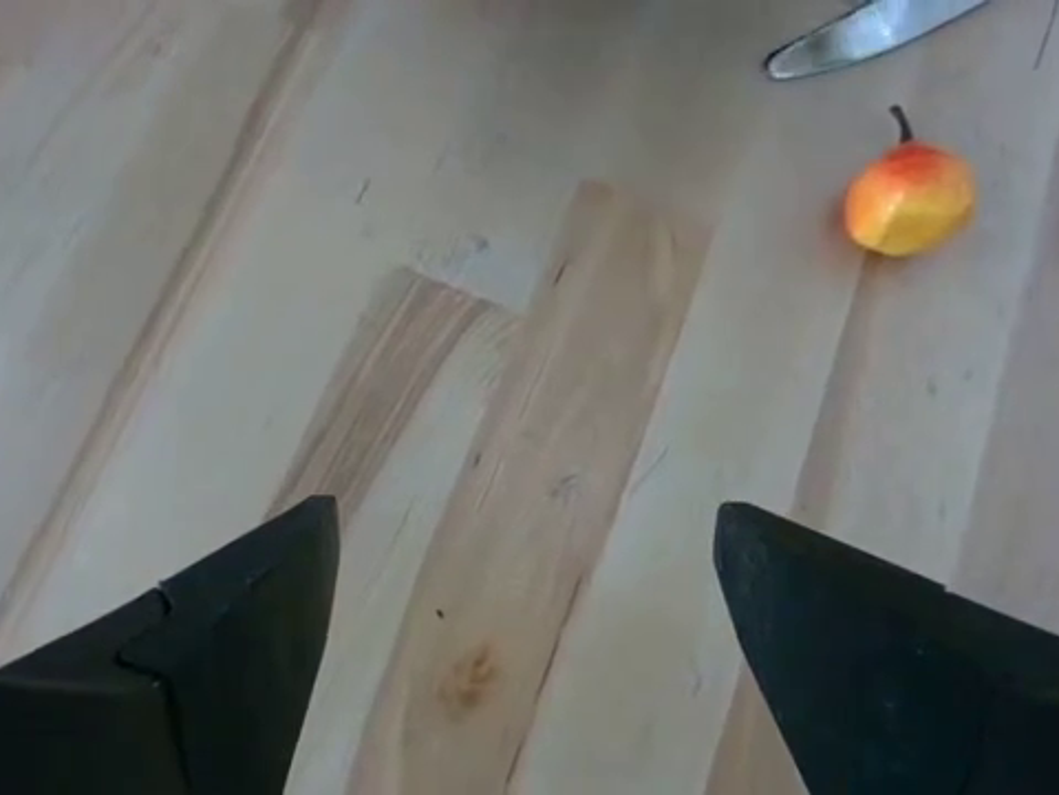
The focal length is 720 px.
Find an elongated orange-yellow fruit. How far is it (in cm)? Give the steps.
Position in the image: (912, 191)
Opposite edges: (867, 169), (966, 222)
Size in pixels = √((966 − 867)² + (222 − 169)²) = 112 px
Actual size ≈ 2.9 cm
Depth = focal length × actual size ÷ size in pixels = 720 × 2.9 ÷ 112 = 18.6 cm
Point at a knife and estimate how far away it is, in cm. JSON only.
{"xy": [839, 43], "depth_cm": 22.6}
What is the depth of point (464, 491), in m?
0.194
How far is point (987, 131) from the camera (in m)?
0.220
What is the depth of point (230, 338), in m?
0.203
